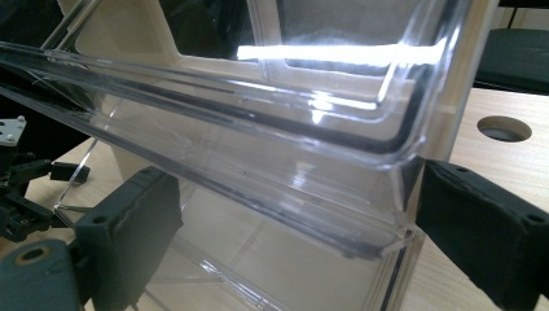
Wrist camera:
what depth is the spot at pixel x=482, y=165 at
approximately 29.3 centimeters

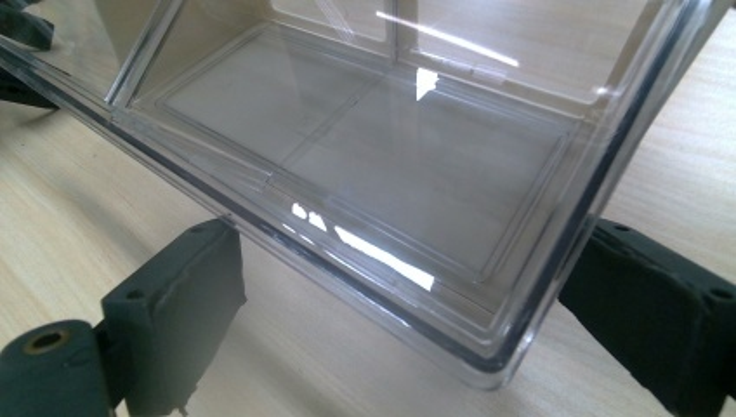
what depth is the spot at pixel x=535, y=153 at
approximately 19.7 centimeters

